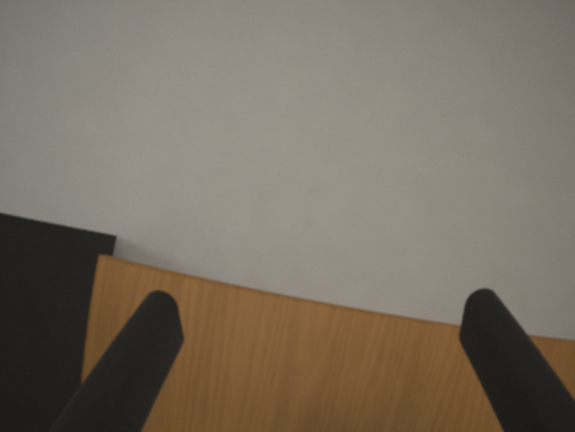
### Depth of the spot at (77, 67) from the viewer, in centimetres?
105.9 cm

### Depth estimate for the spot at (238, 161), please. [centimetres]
109.5 cm

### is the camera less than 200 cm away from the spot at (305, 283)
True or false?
true

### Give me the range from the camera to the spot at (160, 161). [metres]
1.066 m

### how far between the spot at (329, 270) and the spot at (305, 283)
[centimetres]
7.7 cm

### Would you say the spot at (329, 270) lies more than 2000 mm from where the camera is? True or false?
false

